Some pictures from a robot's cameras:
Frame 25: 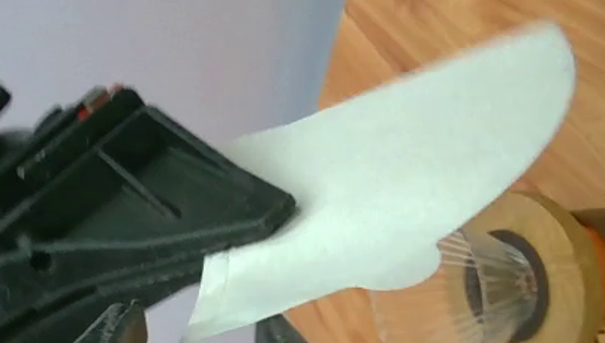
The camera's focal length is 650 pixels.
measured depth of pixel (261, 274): 16.3 centimeters
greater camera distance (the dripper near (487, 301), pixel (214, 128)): pixel (214, 128)
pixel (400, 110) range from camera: 19.5 centimeters
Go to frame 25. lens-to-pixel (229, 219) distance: 17.7 centimeters
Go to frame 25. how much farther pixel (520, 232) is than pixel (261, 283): 18.1 centimeters
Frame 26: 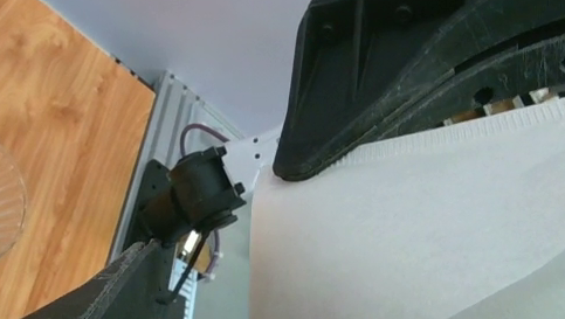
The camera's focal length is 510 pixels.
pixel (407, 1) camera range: 19.8 centimeters
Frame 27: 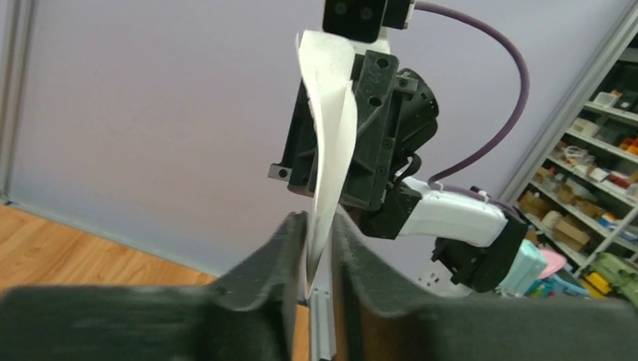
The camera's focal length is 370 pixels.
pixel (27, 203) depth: 80.7 centimeters
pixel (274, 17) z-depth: 68.2 centimeters
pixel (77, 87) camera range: 71.8 centimeters
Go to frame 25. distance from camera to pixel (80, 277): 19.4 centimeters
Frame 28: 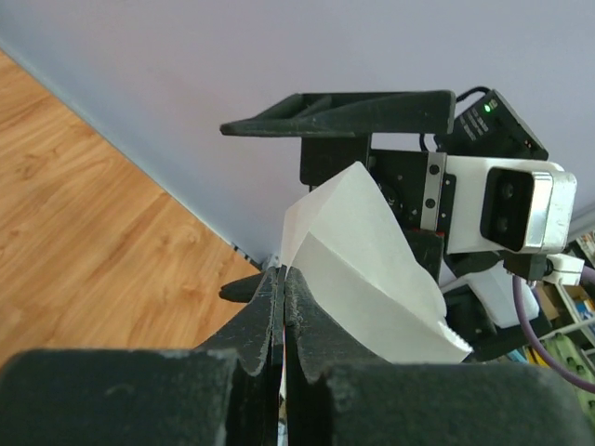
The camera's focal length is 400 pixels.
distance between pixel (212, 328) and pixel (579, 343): 454.1 centimeters
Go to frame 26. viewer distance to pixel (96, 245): 55.9 centimeters
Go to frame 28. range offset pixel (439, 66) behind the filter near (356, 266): 48.6 centimeters
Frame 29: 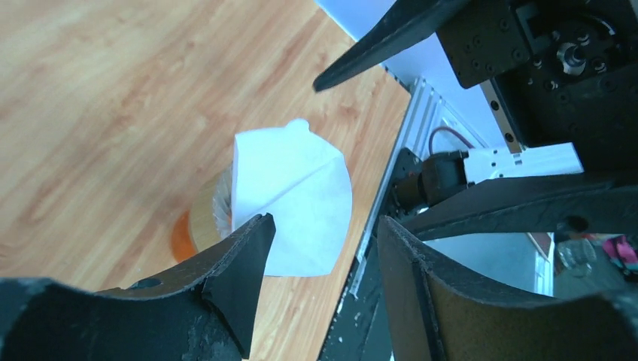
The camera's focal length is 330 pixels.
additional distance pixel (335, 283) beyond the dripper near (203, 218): 21.8 centimeters
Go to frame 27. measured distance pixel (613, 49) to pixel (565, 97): 11.1 centimeters
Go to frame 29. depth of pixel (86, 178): 34.2 centimeters
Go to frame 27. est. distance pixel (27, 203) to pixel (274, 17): 67.8 centimeters
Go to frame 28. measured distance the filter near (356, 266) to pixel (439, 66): 58.9 centimeters
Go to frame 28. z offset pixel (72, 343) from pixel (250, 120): 28.9 centimeters
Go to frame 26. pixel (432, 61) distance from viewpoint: 18.0 centimeters
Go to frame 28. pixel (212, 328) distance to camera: 67.2 centimeters
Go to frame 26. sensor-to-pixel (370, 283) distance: 11.0 centimeters
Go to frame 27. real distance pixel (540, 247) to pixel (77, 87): 495.6 centimeters
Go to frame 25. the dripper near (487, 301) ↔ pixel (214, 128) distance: 62.6 centimeters
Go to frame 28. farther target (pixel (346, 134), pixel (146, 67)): pixel (146, 67)
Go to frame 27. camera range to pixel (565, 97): 74.9 centimeters
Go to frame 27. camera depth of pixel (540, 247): 441.1 centimeters
